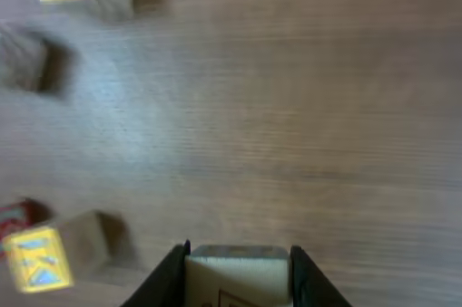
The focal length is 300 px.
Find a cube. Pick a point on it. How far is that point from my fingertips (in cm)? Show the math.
Where the fingertips would meet: pixel (239, 260), depth ~ 9.5 cm
Cube: pixel (56, 252), depth ~ 13.6 cm
Ahead = object depth - fingertip depth = 13.6 - 9.5 = 4.1 cm
Right of the fingertips ~ -8.6 cm
Down from the fingertips ~ 1.2 cm
Distance = sqrt(ahead**2 + right**2 + down**2) = sqrt(4.1**2 + (-8.6)**2 + 1.2**2) = 9.6 cm
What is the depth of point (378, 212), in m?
0.14
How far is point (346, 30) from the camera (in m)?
0.13
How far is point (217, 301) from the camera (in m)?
0.08
